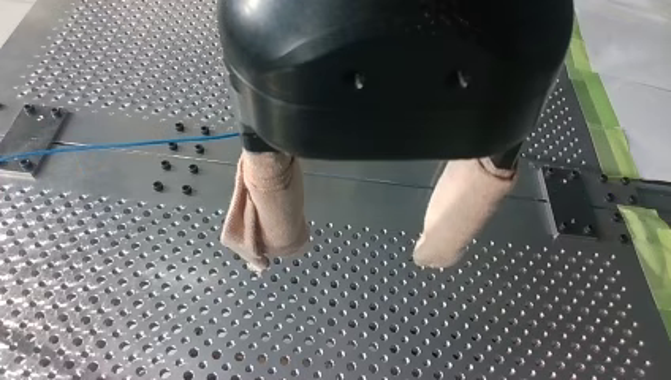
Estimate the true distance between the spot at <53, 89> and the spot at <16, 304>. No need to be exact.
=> 285 mm
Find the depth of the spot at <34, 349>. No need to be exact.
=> 412 mm
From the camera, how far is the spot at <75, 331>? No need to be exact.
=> 424 mm
